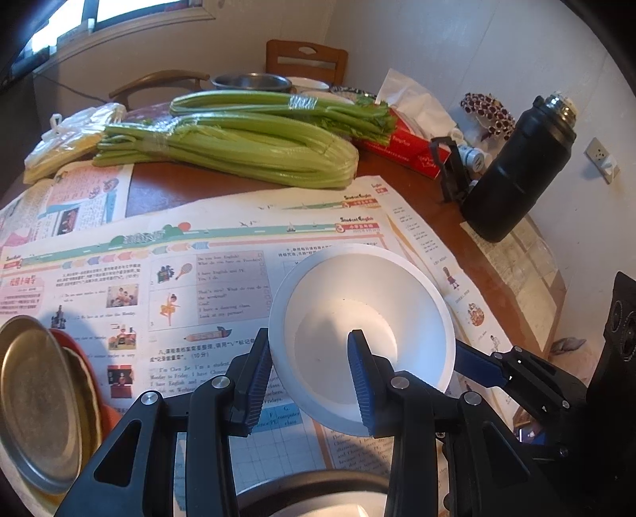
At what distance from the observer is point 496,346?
0.228 m

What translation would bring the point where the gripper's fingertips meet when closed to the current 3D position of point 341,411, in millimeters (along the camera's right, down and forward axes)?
(13, 32, -26)

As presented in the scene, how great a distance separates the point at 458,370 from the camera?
0.419 feet

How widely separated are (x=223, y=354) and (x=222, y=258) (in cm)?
8.6

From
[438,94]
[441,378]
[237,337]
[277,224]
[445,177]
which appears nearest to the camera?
[441,378]

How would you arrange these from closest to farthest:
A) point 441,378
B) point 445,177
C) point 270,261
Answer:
point 441,378
point 270,261
point 445,177

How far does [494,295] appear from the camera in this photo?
0.276 m

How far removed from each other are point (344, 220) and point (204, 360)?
0.672 feet

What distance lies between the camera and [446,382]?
0.112 m

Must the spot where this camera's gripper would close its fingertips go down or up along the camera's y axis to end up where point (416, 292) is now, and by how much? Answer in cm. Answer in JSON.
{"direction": "up", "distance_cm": 2.1}

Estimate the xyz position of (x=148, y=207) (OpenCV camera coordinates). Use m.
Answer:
(-0.186, -0.073, 0.223)

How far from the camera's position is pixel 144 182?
0.243m

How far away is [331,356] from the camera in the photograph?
14.8 cm

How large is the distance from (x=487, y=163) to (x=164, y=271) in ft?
2.074

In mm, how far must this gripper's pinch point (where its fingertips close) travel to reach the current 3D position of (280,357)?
26

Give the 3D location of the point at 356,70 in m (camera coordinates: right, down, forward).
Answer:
(0.204, -0.969, 0.870)

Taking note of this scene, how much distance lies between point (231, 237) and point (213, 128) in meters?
0.155

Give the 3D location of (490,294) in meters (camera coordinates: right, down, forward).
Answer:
(0.243, 0.031, 0.274)

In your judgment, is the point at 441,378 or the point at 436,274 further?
the point at 436,274

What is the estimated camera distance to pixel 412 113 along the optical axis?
1.120 feet

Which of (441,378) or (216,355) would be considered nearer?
(441,378)

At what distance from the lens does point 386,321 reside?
0.170 metres

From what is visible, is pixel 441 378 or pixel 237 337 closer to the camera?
pixel 441 378

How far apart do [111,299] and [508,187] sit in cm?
50.9

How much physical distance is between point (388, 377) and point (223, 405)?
0.060 metres

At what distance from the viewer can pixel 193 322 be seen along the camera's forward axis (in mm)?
171

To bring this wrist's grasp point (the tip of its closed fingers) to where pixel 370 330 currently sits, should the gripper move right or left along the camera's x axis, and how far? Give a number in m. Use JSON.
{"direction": "right", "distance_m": 0.040}
